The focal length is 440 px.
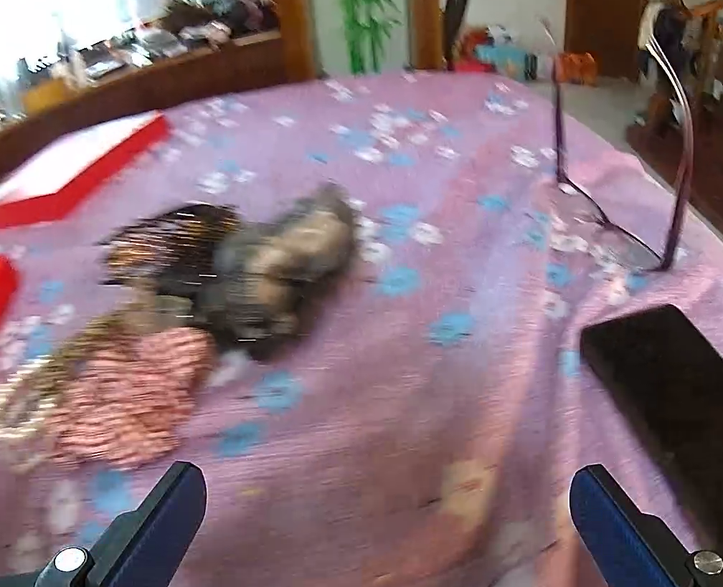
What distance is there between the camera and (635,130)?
8.016 feet

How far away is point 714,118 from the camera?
1964 millimetres

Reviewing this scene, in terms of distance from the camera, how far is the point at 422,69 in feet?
2.589

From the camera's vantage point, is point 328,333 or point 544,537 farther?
point 328,333

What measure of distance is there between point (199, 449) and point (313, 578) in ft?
0.260

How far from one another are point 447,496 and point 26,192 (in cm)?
56.0

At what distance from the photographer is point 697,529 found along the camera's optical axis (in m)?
0.114

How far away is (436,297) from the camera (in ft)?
0.788

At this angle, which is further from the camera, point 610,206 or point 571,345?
point 610,206

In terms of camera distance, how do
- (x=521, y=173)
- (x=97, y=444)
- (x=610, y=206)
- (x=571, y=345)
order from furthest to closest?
(x=521, y=173) > (x=610, y=206) > (x=571, y=345) > (x=97, y=444)

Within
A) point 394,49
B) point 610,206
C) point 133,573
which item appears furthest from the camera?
point 394,49

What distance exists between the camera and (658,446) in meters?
0.144

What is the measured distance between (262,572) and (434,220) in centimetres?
24.4

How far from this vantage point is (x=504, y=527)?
13.8cm

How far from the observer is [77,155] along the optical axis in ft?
1.560

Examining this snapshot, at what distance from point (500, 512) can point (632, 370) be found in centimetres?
9.4

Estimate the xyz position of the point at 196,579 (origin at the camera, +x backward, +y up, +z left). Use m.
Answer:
(-0.133, -0.106, 0.065)

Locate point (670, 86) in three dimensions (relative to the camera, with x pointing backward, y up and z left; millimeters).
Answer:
(-2074, 1401, -1927)

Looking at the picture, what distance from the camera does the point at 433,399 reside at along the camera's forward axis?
18.8 centimetres

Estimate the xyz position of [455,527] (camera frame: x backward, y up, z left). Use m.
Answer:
(-0.141, -0.084, -0.033)

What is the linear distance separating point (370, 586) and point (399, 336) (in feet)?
0.403

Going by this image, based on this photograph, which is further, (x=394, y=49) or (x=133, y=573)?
(x=394, y=49)

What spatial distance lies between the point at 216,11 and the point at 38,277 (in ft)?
2.357
